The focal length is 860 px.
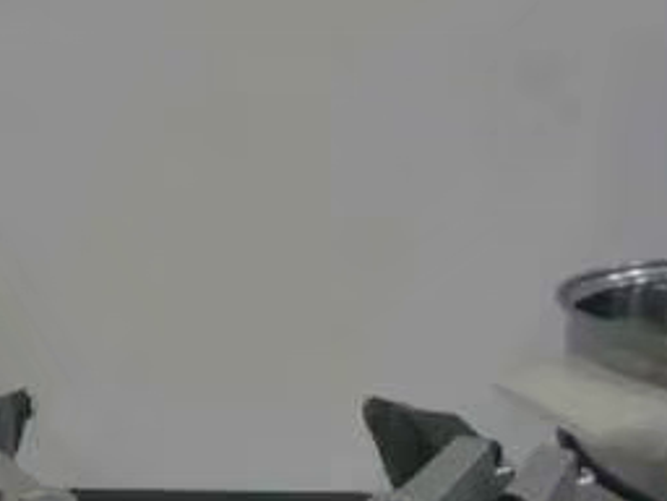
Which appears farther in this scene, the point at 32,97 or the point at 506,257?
the point at 506,257

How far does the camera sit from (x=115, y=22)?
26.44 inches

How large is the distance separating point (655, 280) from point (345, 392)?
28.6cm

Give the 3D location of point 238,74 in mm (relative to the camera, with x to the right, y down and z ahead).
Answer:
(-78, -142, 687)

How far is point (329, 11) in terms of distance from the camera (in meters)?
0.690

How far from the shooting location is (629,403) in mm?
367

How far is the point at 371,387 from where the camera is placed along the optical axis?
2.404 ft

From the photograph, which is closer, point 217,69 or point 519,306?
point 217,69

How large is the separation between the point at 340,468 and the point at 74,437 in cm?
22.5

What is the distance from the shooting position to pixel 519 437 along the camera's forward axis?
2.473 ft

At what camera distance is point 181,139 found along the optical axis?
688 millimetres

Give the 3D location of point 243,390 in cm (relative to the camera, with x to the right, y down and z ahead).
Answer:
(-7.7, 11.5, 72.1)

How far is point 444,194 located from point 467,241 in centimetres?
4.2

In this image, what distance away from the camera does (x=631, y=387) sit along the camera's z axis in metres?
0.378

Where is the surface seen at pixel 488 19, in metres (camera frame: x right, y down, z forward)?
(0.120, -0.183, 0.705)

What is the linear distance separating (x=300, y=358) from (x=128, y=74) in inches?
10.74

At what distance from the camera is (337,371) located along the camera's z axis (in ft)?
2.386

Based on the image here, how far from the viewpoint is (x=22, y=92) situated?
2.194ft

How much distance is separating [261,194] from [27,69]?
21.9 cm

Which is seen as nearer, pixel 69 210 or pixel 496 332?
pixel 69 210

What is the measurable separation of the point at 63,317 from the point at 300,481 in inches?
9.51
